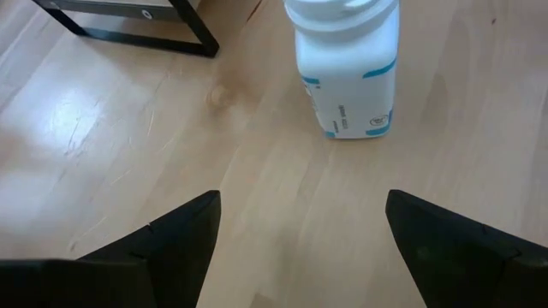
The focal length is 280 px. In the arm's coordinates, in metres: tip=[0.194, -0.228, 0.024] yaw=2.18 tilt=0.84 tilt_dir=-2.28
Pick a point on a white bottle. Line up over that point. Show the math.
White bottle: pixel (347, 69)
Spot straight below the gripper: (314, 223)
Gap right in the image ≈ 0.023 m
Gap up in the image ≈ 0.038 m
Image right, in the arm's axes = (cos(yaw), sin(yaw)) = (cos(2.18), sin(2.18)) = (-0.572, 0.820)
Image up, in the arm's axes = (-sin(yaw), cos(yaw)) = (-0.820, -0.572)
Move = gap right × image right + gap up × image up = 0.023 × (-0.572, 0.820) + 0.038 × (-0.820, -0.572) = (-0.044, -0.003) m
Goal = tip + move = (0.194, -0.228) + (-0.044, -0.003) = (0.150, -0.231) m
Length of the move = √((-0.044)² + (-0.003)²) = 0.044 m
Lined up to begin with (within 0.02 m)? 0.044 ≥ 0.02, so no
